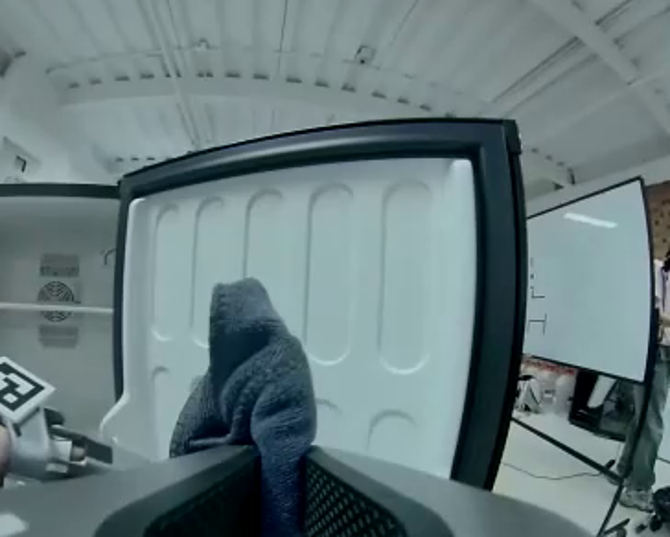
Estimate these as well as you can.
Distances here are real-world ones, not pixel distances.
the point at (265, 256) to the point at (461, 412) dist: 8.0 in.
depth of the point at (253, 399): 3.7 in.
the point at (135, 146) camera depth: 113.4 in.
deeper object, the point at (265, 256) vs the point at (461, 412): The point at (265, 256).
